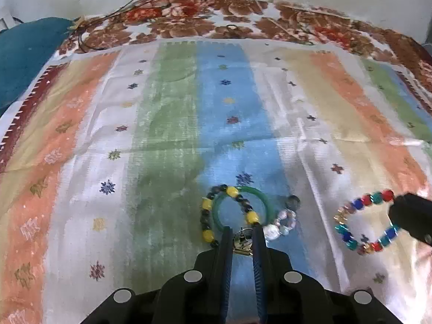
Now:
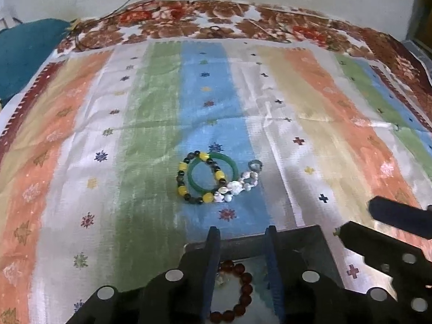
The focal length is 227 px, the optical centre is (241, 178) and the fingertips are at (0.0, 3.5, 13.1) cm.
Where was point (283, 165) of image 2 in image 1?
[321, 200]
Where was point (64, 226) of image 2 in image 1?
[71, 275]
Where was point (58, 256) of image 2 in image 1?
[67, 310]
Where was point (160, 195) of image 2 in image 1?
[181, 241]
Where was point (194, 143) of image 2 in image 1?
[218, 173]
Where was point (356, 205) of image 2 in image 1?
[395, 244]
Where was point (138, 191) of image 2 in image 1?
[154, 235]
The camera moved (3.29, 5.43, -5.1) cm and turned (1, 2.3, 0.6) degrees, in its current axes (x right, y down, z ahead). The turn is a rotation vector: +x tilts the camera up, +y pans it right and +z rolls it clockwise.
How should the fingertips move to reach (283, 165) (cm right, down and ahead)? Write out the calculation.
In image 1: (321, 200)
Lens distortion: small
With the camera's turn undone = (321, 200) rotated by (-1, -2.3, -0.6) degrees = (311, 203)
Shift in y = 203 - 165 = 38 px
Pixels from centre = 203 - 178 = 25 px
Depth = (focal length * move down - pixels from centre * move ahead) / shift = (227 * 5.43 - 25 * (-5.1)) / 38 = (1232.61 - (-127.5)) / 38 = 1360.11 / 38 = 35.8 cm
Right of the camera = (x - centre x) * depth / focal length = (283 - 241) * 35.8 / 227 = 6.6 cm
Down from the camera = (y - centre y) * depth / focal length = (165 - 178) * 35.8 / 227 = -2.1 cm
Offset = (right, down, depth) - fingertips = (6.6, -2.1, 35.8) - (0.0, 3.5, 13.1) = (6.6, -5.6, 22.7) cm
Between the fingers? no
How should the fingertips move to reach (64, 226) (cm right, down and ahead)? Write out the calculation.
In image 1: (71, 275)
Lens distortion: too large to triangulate
Depth by eye ≈ 23.1 cm
Right of the camera ≈ -23.7 cm
Down from the camera ≈ 6.4 cm
Offset = (right, down, depth) - fingertips = (-23.7, 6.4, 23.1) - (0.0, 3.5, 13.1) = (-23.7, 2.9, 10.0) cm
Between the fingers? no
